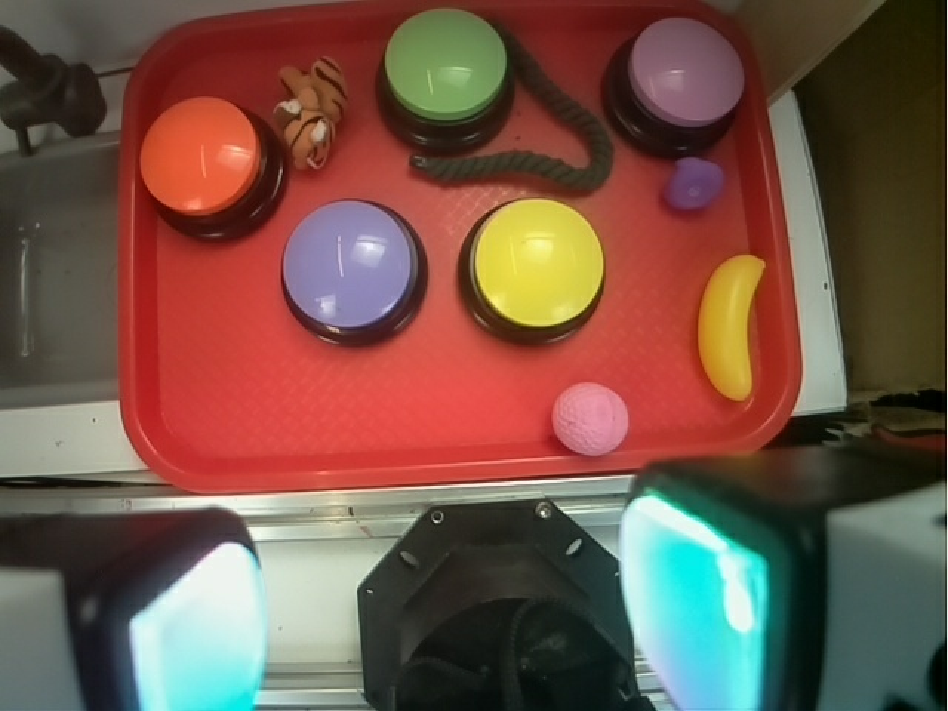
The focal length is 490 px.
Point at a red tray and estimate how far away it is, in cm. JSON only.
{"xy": [239, 403], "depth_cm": 29.4}
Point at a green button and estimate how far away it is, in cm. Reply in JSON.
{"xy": [446, 58], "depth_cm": 27.8}
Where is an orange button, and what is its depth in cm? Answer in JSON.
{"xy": [202, 144], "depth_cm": 28.0}
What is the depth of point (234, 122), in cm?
28.2
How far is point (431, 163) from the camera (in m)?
0.298
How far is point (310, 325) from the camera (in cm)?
28.3
